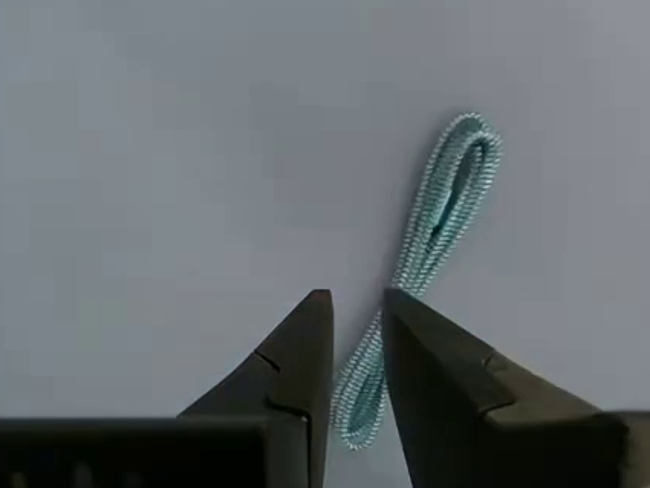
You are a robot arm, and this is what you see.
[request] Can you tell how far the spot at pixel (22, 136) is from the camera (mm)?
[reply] Approximately 246 mm
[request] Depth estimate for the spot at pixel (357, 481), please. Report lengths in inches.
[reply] Approximately 10.9 in
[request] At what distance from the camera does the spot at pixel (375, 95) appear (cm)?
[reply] Approximately 22.6 cm
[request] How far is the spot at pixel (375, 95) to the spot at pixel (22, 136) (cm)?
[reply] Approximately 17.8 cm
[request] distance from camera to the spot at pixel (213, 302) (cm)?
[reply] Approximately 25.8 cm
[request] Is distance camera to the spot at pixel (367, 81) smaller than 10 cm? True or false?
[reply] False
